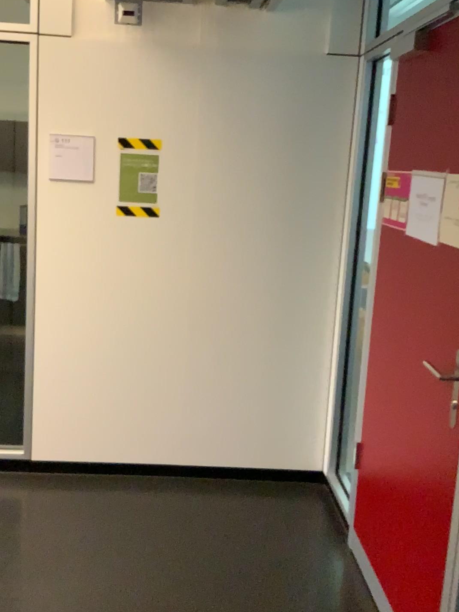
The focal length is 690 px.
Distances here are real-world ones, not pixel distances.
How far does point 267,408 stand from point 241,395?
0.15 m

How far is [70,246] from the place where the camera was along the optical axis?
3300mm

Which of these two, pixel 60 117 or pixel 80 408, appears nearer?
pixel 60 117

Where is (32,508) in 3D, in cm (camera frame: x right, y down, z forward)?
(-90, 92, 316)

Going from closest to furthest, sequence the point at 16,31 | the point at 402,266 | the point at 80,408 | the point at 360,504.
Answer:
the point at 402,266 → the point at 16,31 → the point at 360,504 → the point at 80,408

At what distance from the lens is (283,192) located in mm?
3328

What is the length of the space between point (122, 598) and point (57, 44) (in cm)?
237

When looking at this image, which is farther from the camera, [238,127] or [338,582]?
[238,127]

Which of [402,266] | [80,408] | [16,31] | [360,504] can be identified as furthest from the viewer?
[80,408]

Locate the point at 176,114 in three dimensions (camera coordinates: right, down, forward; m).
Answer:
(-0.25, -0.90, 3.22)

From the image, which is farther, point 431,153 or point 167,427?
point 167,427

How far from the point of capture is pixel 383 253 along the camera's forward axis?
275 centimetres

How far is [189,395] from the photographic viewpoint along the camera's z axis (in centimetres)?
351

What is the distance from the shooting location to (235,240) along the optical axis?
336 centimetres

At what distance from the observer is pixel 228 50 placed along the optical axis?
3177mm

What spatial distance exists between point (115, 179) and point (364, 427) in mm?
1600

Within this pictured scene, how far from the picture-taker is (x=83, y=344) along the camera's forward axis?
3406 mm

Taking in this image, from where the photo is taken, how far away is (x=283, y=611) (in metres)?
2.58

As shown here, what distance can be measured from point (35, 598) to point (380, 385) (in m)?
1.51

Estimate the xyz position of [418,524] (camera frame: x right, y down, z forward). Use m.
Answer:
(0.60, 0.70, 2.27)

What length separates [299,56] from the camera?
3.21 meters

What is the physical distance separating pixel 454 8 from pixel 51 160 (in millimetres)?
1909

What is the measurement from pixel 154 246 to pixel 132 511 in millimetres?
1233
